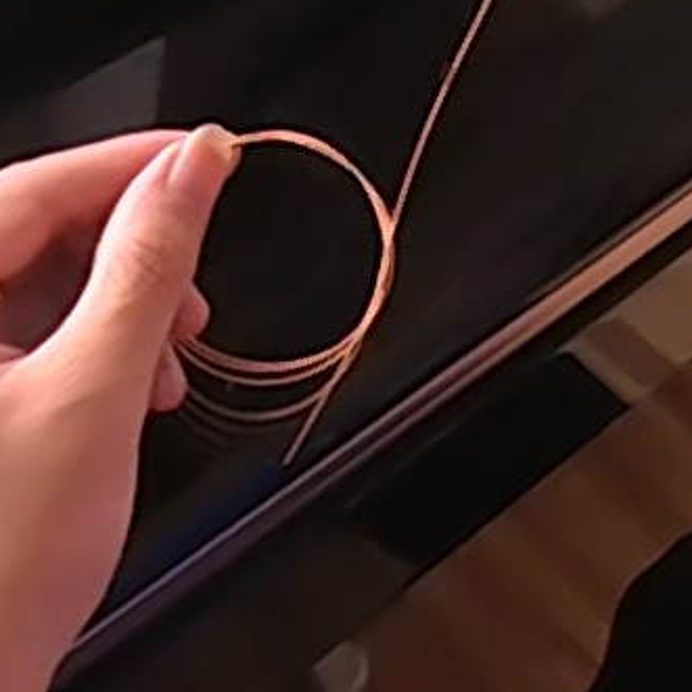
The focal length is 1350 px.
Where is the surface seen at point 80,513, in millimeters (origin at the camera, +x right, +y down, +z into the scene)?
(-51, 32, 271)

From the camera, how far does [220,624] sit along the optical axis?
1.079 meters

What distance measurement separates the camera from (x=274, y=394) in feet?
0.972

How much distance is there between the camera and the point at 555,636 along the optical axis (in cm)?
111.7

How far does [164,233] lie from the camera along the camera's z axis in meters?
0.284

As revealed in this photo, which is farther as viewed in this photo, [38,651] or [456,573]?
[456,573]

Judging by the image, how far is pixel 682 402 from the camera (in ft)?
4.028

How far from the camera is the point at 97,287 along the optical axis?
0.276m

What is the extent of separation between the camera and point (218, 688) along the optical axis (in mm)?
1058

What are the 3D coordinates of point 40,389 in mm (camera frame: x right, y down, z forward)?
(-59, 8, 267)

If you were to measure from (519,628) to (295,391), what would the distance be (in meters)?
0.868

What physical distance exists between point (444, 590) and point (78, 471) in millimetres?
885

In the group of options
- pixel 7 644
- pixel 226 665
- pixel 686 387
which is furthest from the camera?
pixel 686 387

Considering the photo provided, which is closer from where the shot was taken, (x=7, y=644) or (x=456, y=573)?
(x=7, y=644)

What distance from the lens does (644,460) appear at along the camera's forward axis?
119.5 cm

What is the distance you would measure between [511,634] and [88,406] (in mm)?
896

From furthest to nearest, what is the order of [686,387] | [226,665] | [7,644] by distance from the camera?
[686,387] → [226,665] → [7,644]

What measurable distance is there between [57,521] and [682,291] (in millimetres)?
1070

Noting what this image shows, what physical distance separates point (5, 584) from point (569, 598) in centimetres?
91.9

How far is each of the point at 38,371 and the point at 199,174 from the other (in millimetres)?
56

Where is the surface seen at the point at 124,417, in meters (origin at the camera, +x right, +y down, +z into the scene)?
(-0.044, 0.014, 0.276)

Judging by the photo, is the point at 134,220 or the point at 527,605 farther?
the point at 527,605

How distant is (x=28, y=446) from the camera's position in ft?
0.866
